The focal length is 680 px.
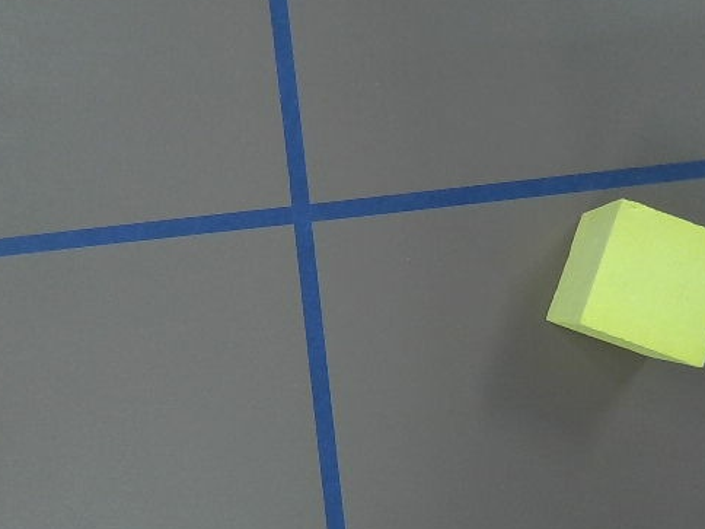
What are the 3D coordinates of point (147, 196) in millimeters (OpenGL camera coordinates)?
(-114, 38, -378)

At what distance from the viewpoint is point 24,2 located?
383 millimetres

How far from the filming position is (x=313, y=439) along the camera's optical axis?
14.65 inches

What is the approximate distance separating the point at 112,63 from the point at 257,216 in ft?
0.386

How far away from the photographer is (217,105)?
0.379m

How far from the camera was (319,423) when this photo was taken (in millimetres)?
372

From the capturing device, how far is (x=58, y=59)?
38.2 cm

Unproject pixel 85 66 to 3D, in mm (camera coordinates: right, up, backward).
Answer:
(-149, 111, -381)

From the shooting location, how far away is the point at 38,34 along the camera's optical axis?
382 millimetres

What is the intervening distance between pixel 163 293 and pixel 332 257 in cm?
9.6

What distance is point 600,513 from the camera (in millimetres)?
368

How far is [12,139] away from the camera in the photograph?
38.0 cm

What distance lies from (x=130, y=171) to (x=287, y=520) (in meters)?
0.213

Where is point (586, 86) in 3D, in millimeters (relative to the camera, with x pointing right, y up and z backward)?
(129, 98, -376)

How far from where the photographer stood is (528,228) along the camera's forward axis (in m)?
0.374

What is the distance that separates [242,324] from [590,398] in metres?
0.196

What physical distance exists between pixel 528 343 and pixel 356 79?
0.174m

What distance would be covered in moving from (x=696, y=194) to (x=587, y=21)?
113mm
